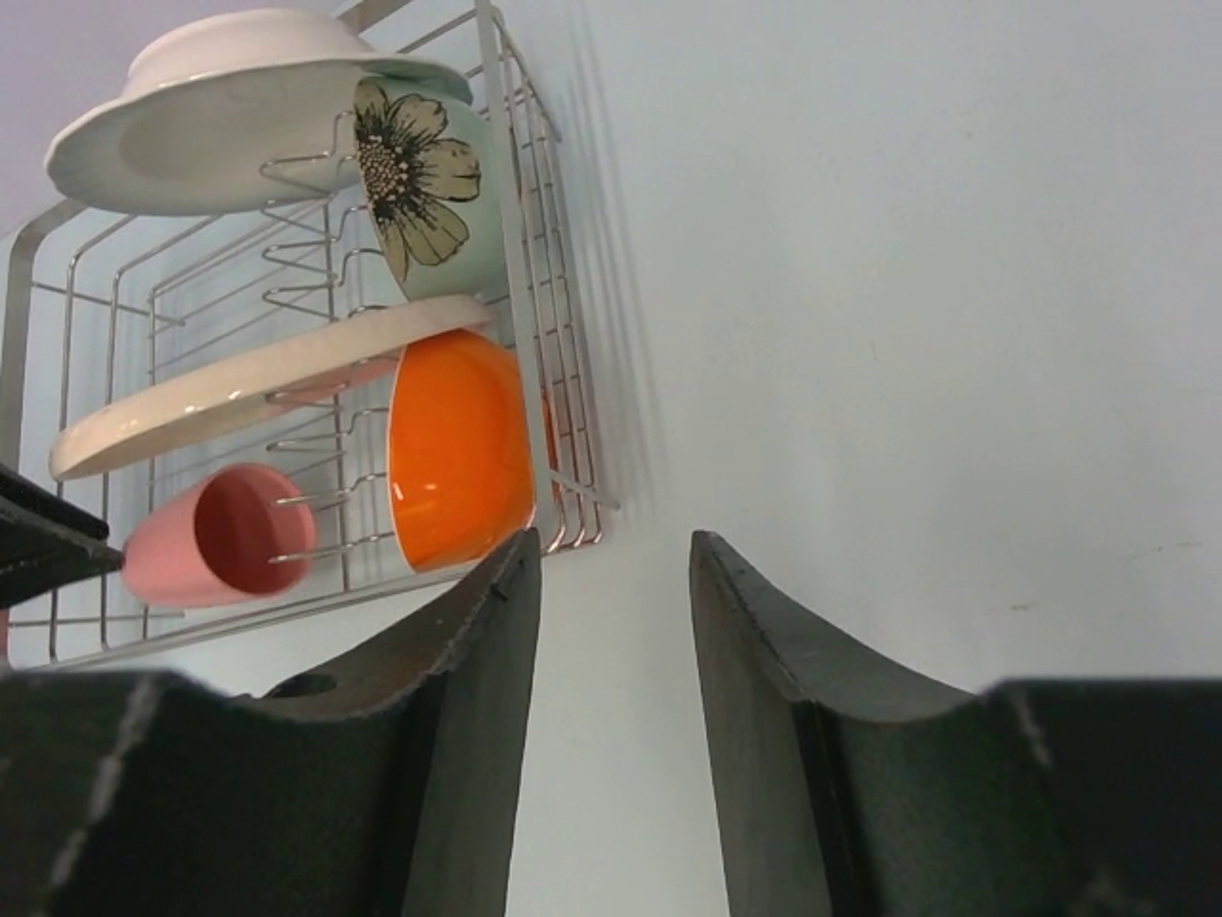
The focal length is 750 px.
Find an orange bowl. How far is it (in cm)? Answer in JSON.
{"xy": [461, 482], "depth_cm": 29.2}
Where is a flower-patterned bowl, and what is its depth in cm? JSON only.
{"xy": [426, 151], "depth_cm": 32.5}
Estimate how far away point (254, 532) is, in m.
0.428
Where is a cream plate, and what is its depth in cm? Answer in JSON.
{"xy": [235, 392], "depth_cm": 25.7}
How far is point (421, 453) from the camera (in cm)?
28.6
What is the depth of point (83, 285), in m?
0.664
